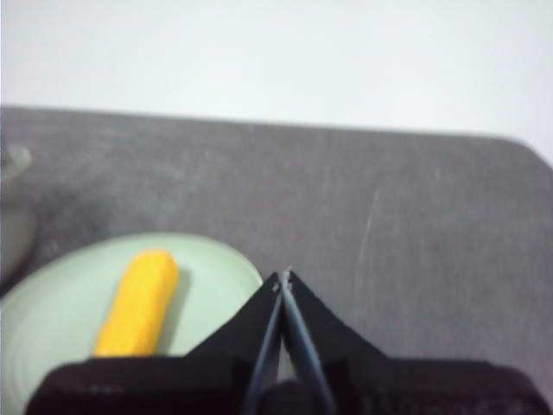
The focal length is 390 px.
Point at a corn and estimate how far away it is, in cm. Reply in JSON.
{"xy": [137, 302], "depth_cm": 28.4}
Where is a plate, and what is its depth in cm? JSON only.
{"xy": [53, 320], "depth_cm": 31.0}
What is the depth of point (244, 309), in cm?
10.1
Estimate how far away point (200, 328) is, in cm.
30.8
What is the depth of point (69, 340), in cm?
29.5
